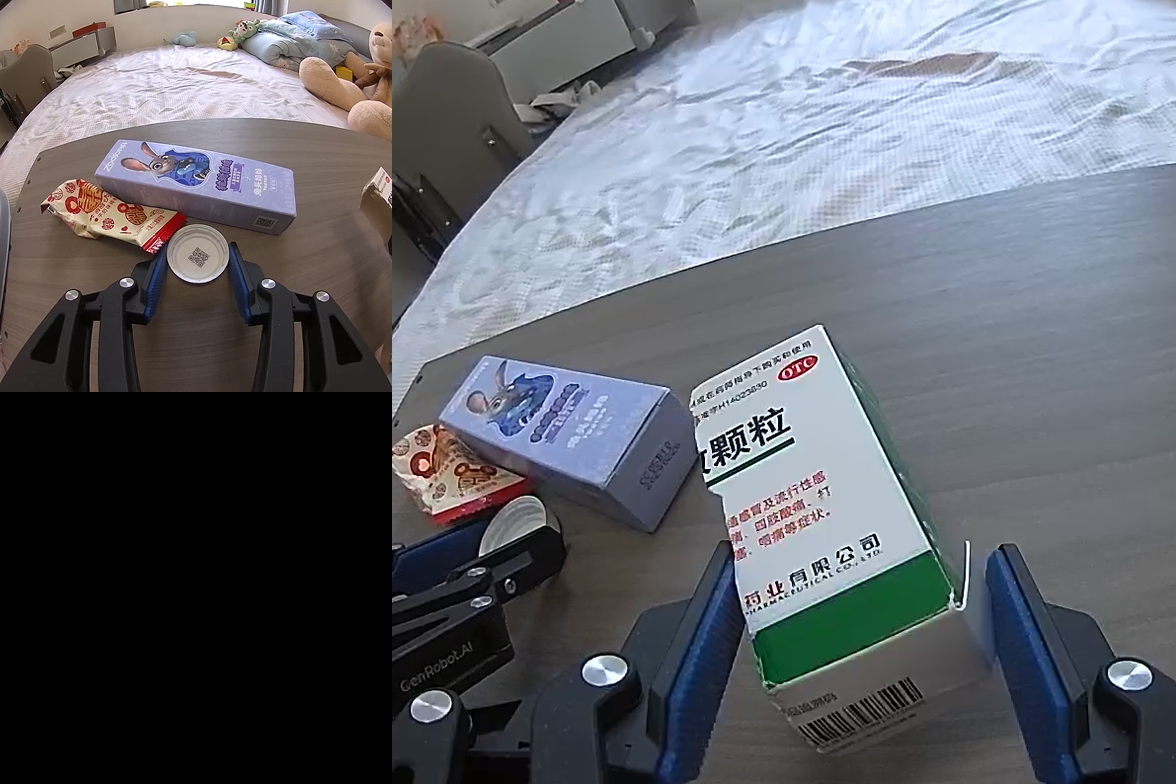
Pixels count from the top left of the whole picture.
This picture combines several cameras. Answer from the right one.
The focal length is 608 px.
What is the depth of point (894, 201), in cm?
48.1
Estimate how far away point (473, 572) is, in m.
0.158
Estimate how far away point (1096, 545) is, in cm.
15.5
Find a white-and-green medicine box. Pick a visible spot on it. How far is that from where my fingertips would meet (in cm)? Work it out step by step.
Where the fingertips would meet: at (873, 570), depth: about 12.9 cm
White-and-green medicine box: at (828, 525), depth: about 10.7 cm
Forward = object depth - fingertip depth = 10.7 - 12.9 = -2.2 cm
Right of the fingertips: about -0.8 cm
Down from the fingertips: about -1.5 cm
Straight-line distance = sqrt(forward^2 + right^2 + down^2) = sqrt((-2.2)^2 + (-0.8)^2 + (-1.5)^2) = 2.8 cm
